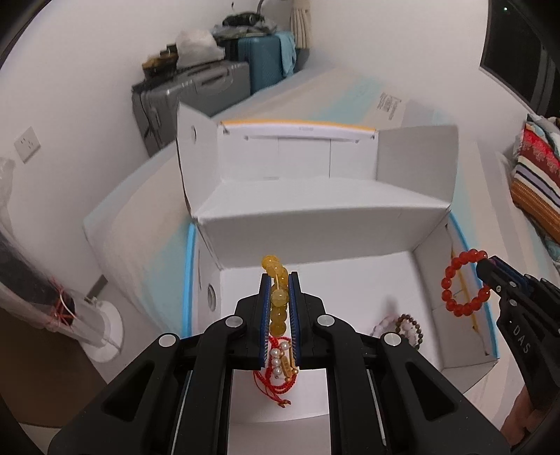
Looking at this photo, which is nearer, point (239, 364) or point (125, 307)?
point (239, 364)

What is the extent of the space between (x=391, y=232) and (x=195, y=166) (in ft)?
0.86

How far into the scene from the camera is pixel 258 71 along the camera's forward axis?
766 mm

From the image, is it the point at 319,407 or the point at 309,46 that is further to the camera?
the point at 309,46

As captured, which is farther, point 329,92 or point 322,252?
point 329,92

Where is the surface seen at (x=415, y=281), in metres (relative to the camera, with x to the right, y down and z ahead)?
(0.227, 0.085, 0.296)

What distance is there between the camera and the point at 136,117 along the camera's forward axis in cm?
62.8

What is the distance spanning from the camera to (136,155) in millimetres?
730

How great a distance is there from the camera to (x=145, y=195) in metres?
0.36

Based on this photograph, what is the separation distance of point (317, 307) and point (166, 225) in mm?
323

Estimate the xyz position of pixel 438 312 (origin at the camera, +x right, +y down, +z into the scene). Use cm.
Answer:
(25.0, 12.9, 24.9)

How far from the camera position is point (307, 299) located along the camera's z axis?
0.304 ft

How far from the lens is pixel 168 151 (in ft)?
1.57

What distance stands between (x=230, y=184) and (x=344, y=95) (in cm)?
73.3

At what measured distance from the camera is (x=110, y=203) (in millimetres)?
395

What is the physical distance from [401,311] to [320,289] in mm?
135

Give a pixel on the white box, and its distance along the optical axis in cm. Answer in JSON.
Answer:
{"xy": [315, 231], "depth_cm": 24.6}

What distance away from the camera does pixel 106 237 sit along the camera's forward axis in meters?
0.33
